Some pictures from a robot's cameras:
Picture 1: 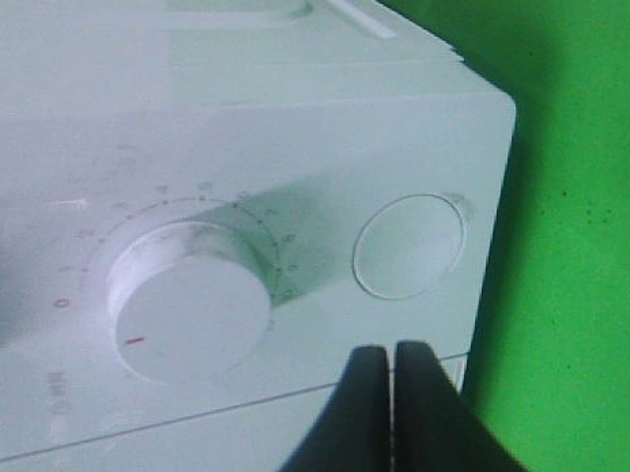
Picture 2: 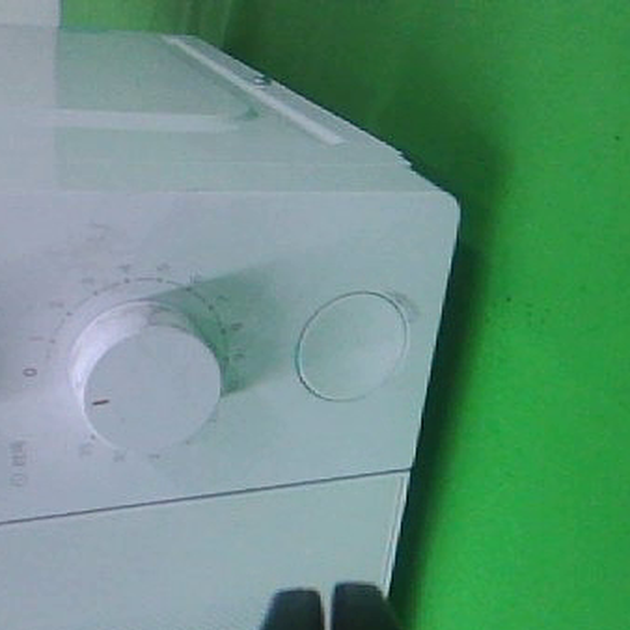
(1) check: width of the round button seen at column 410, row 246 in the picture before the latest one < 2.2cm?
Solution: No.
